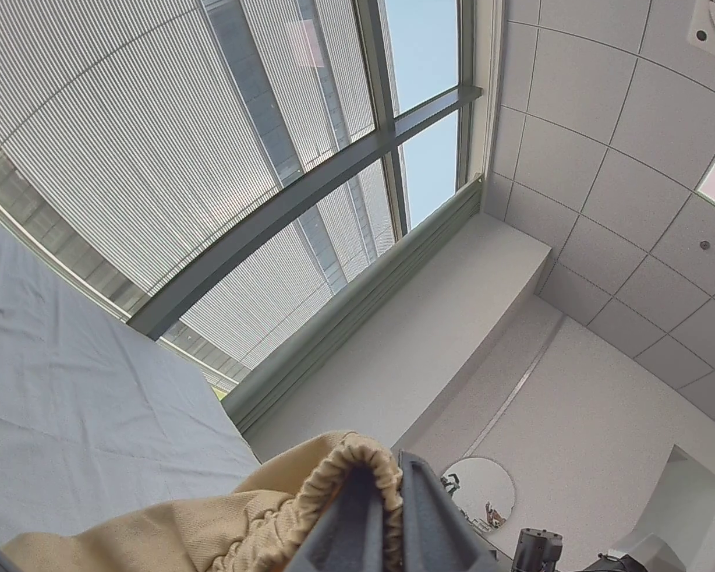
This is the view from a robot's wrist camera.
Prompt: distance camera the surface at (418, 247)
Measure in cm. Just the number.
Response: 230.9

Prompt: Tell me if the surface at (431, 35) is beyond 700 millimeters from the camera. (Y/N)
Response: Y

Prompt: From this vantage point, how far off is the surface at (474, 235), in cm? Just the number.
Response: 267.1

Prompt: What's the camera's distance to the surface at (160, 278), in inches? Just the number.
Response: 49.4

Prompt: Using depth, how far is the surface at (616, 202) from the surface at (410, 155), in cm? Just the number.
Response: 149.8

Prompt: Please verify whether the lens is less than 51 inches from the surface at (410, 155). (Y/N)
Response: N

